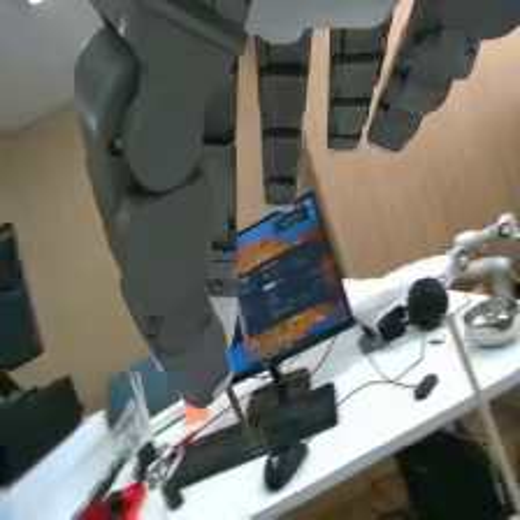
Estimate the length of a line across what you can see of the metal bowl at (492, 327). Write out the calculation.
Physical size ≈ 11.0 cm
Edges: (492, 298), (492, 347)
Size in the image = 347 - 298 = 49 px
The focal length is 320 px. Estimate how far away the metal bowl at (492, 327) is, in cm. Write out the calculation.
Distance = focal length · physical size / size in the image = 320 · 11.0 / 49 = 71.8 cm
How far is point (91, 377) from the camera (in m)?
2.624
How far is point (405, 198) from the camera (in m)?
2.490
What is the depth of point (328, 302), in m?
0.927
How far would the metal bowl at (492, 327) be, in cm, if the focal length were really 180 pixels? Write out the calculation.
Distance = focal length · physical size / size in the image = 180 · 11.0 / 49 = 40.4 cm
